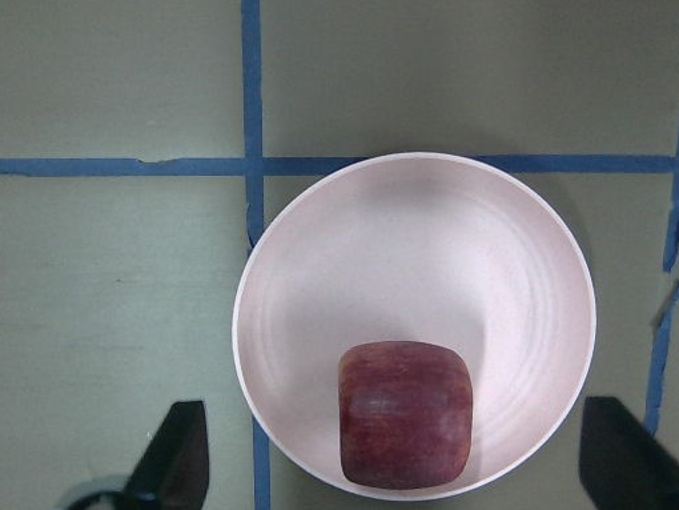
Horizontally, the dark red apple is offset from the gripper to the right.
Projected onto the approach axis, the distance from the fingertips to the dark red apple comes to 12.9cm.
